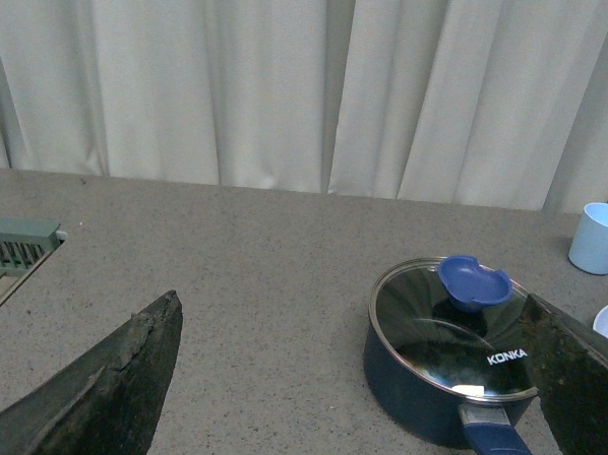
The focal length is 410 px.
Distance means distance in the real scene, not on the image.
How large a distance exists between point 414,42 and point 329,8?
13.1cm

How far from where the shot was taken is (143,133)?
693mm

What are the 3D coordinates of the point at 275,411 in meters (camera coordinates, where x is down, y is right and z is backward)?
(0.169, -0.026, -0.369)

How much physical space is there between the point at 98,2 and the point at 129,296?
425 millimetres

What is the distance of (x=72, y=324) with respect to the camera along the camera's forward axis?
1.471 ft

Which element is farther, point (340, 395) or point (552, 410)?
point (340, 395)

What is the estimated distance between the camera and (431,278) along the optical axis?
404 mm

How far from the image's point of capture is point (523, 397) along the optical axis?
11.76 inches

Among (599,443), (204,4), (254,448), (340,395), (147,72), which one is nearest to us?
(599,443)

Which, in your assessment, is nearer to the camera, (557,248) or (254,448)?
(254,448)

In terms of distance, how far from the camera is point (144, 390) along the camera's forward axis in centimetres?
8.0

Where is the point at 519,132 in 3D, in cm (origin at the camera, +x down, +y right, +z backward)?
(-15.2, 34.5, -64.2)

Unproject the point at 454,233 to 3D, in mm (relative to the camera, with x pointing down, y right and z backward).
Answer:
(9, 244, -649)

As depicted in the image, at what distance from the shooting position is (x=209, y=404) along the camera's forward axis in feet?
1.22

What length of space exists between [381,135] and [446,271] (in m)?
0.37

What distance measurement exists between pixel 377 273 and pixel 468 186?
28.4cm

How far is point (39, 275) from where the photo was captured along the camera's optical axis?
0.51 metres

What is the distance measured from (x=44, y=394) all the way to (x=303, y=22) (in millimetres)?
602

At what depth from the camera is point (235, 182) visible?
2.424 ft

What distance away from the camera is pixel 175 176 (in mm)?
732

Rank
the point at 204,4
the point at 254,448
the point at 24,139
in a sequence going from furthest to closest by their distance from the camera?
the point at 24,139 → the point at 204,4 → the point at 254,448

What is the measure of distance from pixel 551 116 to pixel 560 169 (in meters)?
0.13

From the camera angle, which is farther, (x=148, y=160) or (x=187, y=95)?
(x=148, y=160)
